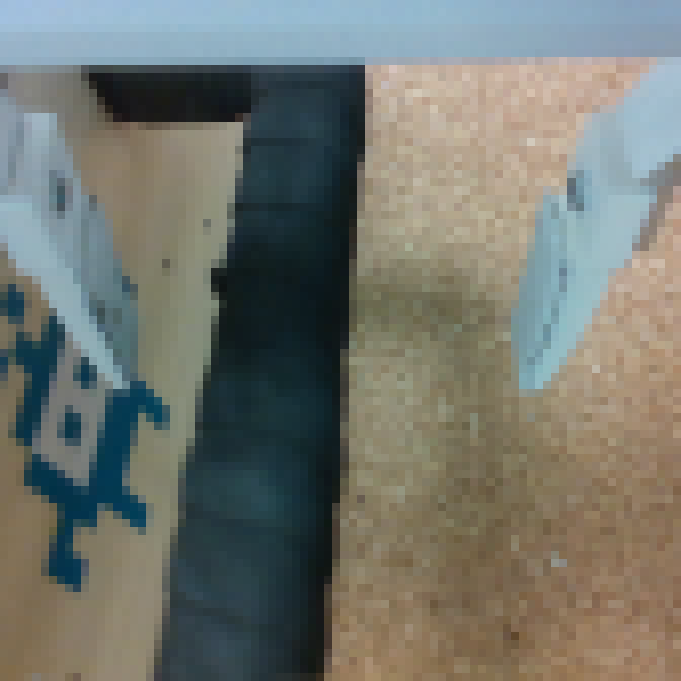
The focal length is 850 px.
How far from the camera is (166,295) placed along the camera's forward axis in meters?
0.278

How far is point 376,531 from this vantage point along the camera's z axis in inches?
12.25

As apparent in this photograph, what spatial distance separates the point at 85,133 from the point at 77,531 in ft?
0.359

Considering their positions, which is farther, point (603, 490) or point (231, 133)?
point (231, 133)

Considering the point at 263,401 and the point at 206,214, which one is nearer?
the point at 263,401

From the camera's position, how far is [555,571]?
0.942ft

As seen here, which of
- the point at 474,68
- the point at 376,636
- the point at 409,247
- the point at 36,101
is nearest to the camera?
the point at 36,101

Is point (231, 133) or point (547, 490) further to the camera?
point (231, 133)

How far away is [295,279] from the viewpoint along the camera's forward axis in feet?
0.583

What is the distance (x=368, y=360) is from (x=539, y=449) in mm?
79

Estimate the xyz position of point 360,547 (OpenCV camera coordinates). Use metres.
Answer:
(0.004, 0.075, 0.310)

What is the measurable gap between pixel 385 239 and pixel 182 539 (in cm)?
24.4

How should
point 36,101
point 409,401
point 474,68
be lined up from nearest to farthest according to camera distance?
1. point 36,101
2. point 409,401
3. point 474,68

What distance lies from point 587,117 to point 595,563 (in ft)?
0.665

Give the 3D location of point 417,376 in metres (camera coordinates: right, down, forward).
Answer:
(0.027, 0.014, 0.339)

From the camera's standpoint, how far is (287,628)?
0.472 ft

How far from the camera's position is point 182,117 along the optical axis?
0.249m

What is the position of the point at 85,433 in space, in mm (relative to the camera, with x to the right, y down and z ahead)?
(-71, 25, 229)

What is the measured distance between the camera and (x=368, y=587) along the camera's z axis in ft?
0.988

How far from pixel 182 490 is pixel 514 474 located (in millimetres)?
174

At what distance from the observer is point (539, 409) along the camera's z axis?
1.044 feet

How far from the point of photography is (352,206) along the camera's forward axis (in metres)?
0.198

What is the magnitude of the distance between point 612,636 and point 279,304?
171 millimetres
